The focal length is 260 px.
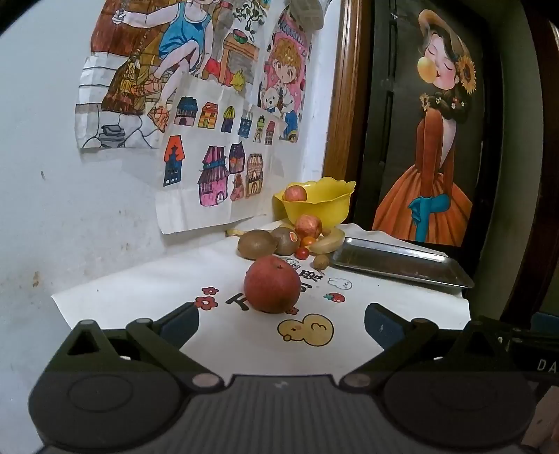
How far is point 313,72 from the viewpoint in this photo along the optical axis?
71.9cm

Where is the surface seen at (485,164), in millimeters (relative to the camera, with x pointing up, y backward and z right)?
(429, -1032, 1101)

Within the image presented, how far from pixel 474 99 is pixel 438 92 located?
28.0 cm

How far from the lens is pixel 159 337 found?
0.079 metres

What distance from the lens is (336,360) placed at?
239 millimetres

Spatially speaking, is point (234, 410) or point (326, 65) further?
point (326, 65)

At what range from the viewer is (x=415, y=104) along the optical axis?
2.988 ft

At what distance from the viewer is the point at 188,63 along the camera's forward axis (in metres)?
0.318

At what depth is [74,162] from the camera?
221 mm

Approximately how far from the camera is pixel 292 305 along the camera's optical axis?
0.309 metres

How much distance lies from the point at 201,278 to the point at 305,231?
28.7 centimetres

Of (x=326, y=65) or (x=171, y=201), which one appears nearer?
(x=171, y=201)

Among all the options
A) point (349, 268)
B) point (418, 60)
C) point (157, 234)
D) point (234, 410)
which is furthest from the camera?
point (418, 60)

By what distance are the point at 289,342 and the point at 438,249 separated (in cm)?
119.0

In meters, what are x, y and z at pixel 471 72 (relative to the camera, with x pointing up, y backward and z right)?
(0.910, -0.858, 1.001)

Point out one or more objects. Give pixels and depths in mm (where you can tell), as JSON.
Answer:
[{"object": "red apple", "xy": [271, 284], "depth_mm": 292}, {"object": "banana", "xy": [326, 242], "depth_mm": 497}, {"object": "yellow bowl", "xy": [321, 200]}, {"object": "small brown fruit", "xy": [321, 261], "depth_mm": 447}, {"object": "metal tray", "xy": [401, 263], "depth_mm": 524}, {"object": "white printed cloth", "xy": [244, 353], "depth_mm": 233}]

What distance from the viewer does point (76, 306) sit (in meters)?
0.221

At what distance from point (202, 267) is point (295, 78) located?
0.587 metres
